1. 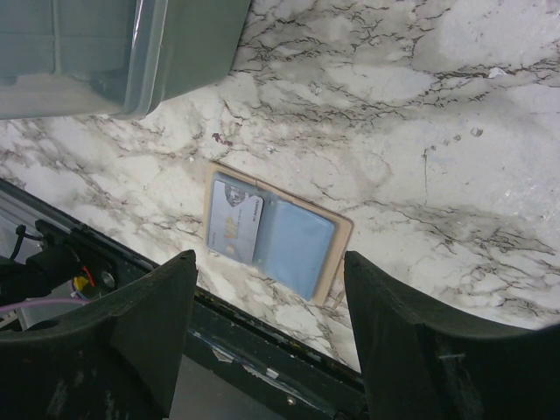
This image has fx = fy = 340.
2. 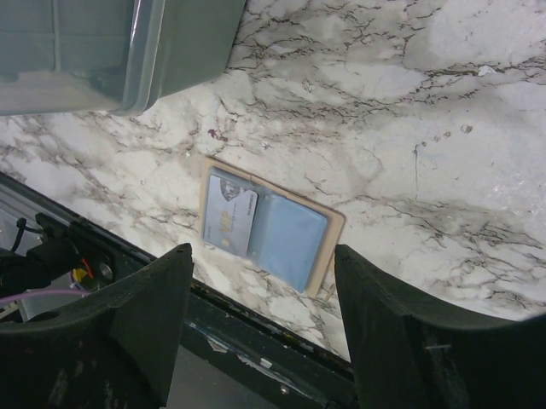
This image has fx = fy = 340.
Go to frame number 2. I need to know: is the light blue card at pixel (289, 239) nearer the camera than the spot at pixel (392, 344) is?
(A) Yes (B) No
B
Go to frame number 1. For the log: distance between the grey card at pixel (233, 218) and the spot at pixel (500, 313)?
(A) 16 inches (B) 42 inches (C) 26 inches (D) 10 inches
D
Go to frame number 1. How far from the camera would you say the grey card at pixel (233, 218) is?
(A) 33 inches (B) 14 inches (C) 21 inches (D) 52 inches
B
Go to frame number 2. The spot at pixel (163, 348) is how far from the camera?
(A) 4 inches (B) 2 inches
A
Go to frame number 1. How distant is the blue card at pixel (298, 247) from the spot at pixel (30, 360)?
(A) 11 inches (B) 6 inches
A
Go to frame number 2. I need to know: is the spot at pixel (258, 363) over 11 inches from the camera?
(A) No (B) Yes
B
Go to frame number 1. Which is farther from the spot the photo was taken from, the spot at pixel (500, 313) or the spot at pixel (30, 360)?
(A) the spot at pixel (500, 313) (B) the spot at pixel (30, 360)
A
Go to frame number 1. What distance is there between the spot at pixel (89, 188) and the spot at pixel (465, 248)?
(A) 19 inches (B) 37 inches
A
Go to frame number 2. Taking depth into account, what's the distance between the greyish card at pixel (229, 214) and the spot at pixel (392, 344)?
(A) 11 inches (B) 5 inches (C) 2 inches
A
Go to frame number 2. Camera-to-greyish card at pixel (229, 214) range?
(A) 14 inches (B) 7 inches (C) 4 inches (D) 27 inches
A
